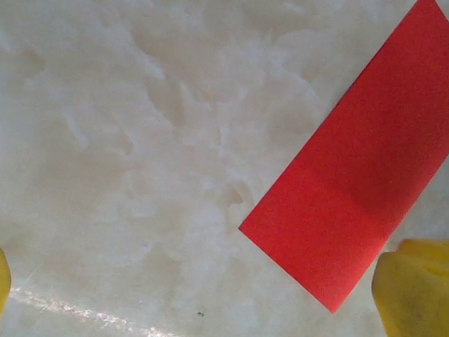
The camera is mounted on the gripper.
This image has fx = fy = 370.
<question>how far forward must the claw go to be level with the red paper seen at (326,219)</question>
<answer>11.2 cm forward.</answer>
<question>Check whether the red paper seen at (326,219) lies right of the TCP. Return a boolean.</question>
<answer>True</answer>
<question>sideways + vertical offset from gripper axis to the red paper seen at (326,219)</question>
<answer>8.4 cm right and 7.5 cm down.</answer>
